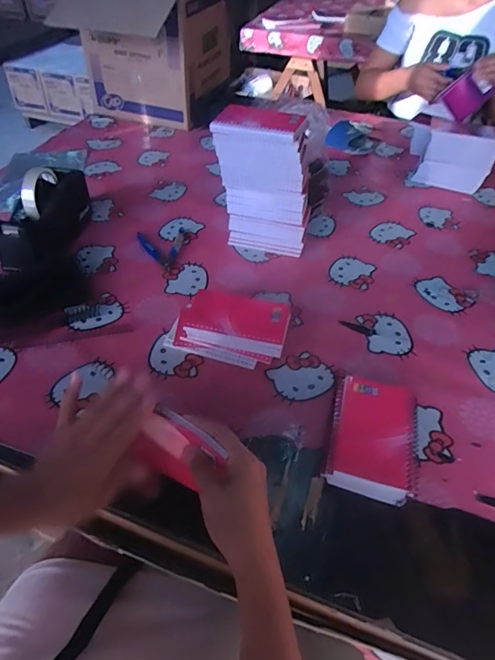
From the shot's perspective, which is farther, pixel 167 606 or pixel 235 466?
pixel 167 606

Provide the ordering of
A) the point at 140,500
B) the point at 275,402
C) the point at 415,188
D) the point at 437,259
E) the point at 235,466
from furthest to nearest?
the point at 415,188
the point at 437,259
the point at 275,402
the point at 140,500
the point at 235,466

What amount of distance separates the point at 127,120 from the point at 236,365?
91.8 cm

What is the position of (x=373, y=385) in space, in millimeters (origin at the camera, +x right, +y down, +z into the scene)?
(155, 68, 545)

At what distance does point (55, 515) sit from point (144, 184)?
731 millimetres

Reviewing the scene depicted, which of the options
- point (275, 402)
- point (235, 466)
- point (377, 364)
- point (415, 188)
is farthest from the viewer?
point (415, 188)

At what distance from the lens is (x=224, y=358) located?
1.946ft

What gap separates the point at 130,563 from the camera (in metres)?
0.594

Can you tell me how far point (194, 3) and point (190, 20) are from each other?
0.036 meters

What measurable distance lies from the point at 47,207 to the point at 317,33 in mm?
1950

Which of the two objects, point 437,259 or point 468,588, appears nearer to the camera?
point 468,588

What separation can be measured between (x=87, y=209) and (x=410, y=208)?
2.141 feet

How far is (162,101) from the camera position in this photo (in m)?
1.191

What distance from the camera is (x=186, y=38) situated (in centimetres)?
102.6

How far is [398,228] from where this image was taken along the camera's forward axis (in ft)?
2.815

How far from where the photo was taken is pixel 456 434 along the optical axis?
0.535 metres

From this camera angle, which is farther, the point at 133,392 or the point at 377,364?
the point at 377,364

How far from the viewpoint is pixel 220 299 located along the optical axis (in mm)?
617

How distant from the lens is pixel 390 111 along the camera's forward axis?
1429 mm

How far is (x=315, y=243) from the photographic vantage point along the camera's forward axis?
815 millimetres

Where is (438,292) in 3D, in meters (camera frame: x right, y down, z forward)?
(0.311, -0.063, 0.721)

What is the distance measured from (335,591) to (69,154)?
41.23 inches

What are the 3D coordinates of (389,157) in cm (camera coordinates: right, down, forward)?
(35.8, -43.7, 110.3)
